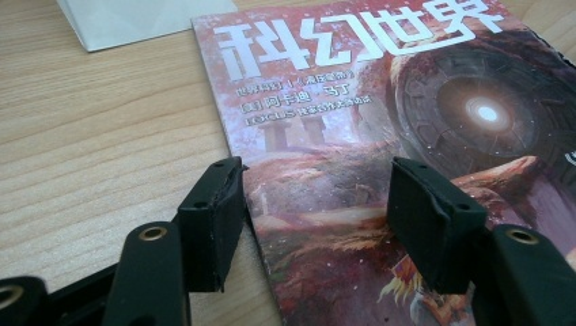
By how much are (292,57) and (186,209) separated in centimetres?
10.8

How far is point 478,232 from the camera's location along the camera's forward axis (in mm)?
67

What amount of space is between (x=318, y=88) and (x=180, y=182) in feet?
0.241

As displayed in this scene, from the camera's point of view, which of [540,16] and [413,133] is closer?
[413,133]

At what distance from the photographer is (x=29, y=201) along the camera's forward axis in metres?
0.103

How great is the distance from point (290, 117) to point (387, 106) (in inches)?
1.85

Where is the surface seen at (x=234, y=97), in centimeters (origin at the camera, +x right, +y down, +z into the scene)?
(-2.4, -3.0, 13.3)

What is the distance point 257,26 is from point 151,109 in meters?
0.075

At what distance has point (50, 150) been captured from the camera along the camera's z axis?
114 mm

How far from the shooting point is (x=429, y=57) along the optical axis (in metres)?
0.161

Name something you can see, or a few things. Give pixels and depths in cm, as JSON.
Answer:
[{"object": "magazine", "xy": [353, 87], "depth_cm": 14.0}]

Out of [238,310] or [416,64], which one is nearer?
[238,310]

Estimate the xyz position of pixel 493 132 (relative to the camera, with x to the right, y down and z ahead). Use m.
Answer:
(0.091, -0.014, 0.129)

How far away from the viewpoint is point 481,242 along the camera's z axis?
6.7 centimetres

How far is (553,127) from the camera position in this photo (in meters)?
0.133

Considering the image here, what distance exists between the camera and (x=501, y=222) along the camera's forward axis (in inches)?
3.95

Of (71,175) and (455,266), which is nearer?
(455,266)

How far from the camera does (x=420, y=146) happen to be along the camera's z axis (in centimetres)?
12.0
